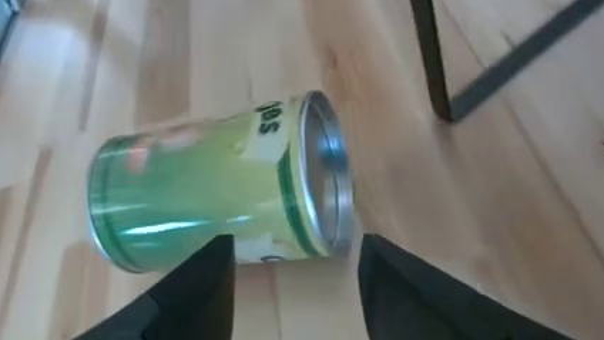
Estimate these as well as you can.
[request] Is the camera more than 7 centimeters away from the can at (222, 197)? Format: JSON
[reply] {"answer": true}
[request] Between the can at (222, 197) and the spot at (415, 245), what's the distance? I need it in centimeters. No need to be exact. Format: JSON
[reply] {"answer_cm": 8}
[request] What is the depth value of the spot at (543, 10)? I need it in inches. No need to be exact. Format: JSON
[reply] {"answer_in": 10}
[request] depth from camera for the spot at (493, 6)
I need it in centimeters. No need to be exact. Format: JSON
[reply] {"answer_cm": 26}
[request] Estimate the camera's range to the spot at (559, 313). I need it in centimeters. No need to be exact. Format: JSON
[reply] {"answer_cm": 17}
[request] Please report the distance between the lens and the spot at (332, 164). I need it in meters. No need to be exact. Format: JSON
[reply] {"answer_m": 0.20}
